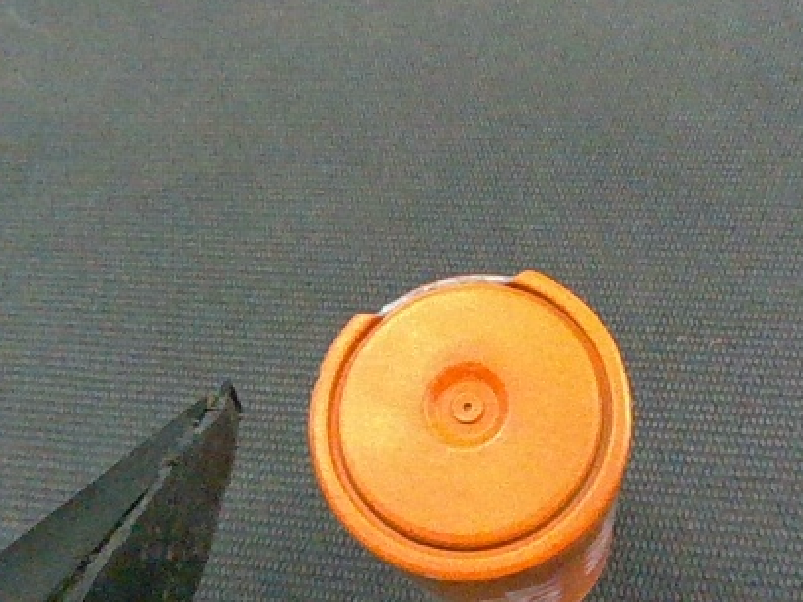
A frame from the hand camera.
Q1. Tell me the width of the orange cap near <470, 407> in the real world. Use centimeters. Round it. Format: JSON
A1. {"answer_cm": 5}

